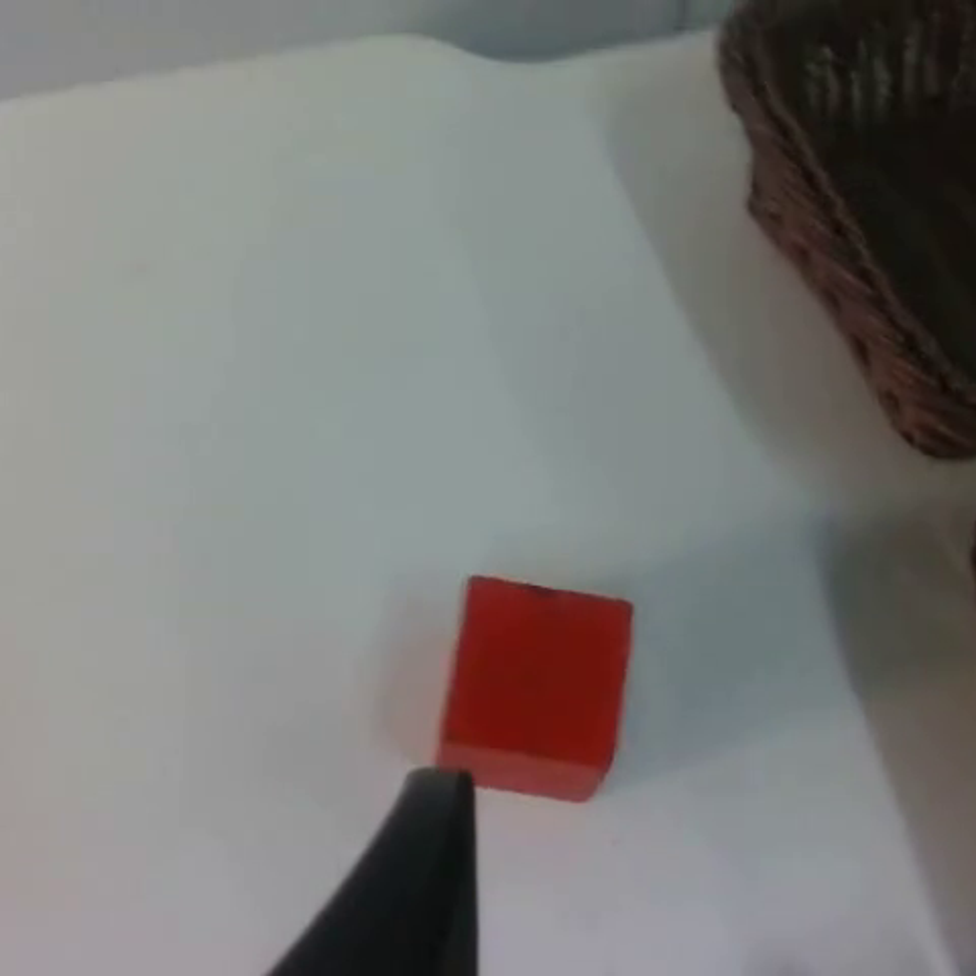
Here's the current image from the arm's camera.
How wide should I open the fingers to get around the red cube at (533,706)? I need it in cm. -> Approximately 4.6 centimetres
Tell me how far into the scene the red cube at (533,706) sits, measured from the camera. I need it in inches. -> Approximately 13.4 inches
